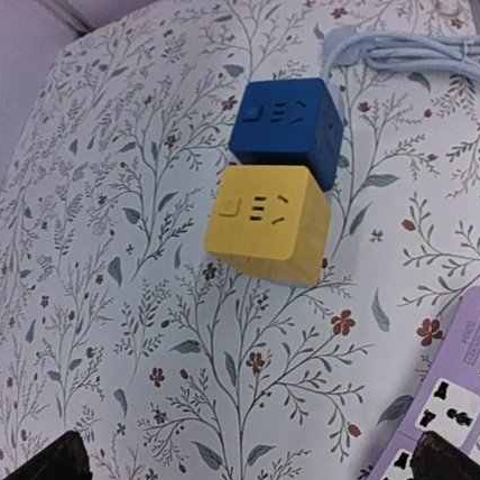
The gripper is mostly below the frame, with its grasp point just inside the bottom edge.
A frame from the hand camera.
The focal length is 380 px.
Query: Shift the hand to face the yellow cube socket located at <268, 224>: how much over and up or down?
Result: 1.0 cm to the right, then 1.6 cm up
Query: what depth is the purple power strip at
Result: about 19.6 cm
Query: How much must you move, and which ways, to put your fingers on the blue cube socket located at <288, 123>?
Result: 2.4 cm to the right, then 7.0 cm up, then 18.3 cm forward
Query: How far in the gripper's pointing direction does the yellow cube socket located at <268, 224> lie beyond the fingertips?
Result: about 14.4 cm
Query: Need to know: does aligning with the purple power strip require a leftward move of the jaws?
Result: no
